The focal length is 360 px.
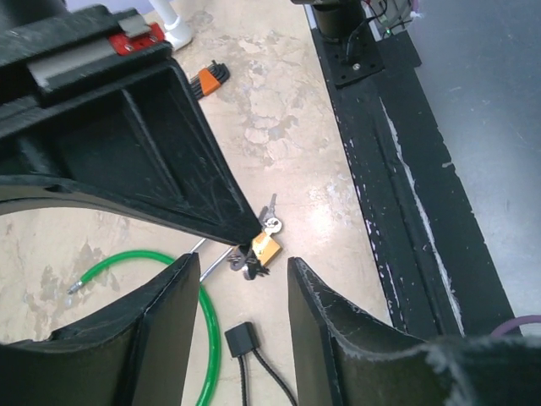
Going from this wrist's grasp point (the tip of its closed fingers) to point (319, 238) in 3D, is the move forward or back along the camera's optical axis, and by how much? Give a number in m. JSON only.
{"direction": "forward", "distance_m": 0.300}

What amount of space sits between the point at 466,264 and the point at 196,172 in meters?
0.329

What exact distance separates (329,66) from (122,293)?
444 millimetres

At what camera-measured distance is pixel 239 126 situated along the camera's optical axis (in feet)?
1.820

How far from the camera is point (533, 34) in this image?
43.5cm

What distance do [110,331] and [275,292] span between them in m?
0.381

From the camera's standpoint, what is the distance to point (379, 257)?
411 mm

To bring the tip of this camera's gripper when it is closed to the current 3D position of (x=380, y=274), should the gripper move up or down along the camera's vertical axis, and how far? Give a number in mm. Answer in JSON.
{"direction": "down", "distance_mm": 54}

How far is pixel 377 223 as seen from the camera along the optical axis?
42.5 cm

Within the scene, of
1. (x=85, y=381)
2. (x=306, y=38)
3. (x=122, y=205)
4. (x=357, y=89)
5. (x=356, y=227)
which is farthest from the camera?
(x=306, y=38)

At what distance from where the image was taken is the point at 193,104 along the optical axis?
0.476 ft

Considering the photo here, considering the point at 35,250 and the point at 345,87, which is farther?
the point at 35,250

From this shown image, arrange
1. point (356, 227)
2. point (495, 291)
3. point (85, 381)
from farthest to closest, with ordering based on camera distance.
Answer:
point (356, 227)
point (495, 291)
point (85, 381)

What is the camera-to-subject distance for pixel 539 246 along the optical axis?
0.356m

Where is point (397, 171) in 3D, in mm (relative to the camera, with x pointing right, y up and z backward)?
(152, 38, -438)

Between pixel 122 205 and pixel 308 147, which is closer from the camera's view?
pixel 122 205

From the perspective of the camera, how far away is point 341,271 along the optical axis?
424 millimetres

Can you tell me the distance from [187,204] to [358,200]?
1.080 feet

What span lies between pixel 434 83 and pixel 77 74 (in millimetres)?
445

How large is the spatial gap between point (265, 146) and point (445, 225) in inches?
10.20

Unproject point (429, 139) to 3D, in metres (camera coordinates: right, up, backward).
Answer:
(0.189, 0.076, -0.435)

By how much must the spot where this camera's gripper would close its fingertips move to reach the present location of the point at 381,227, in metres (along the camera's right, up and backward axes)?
(0.140, -0.003, -0.274)

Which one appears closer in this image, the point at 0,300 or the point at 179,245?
the point at 179,245

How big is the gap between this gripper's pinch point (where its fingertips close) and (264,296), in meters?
0.311

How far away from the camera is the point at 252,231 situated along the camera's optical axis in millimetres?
157

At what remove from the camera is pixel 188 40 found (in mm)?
662

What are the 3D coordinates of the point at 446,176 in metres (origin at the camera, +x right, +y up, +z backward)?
(0.198, 0.030, -0.412)
